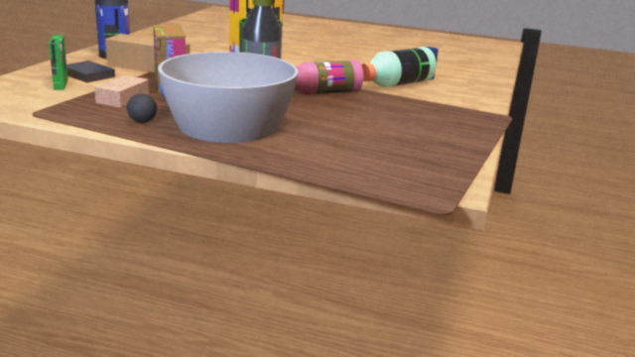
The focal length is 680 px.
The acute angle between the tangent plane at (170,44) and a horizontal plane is 90°.
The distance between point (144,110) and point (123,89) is 95 mm.
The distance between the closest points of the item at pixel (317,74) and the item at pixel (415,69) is 11 mm.
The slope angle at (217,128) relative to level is 69°.
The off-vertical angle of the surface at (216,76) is 16°.
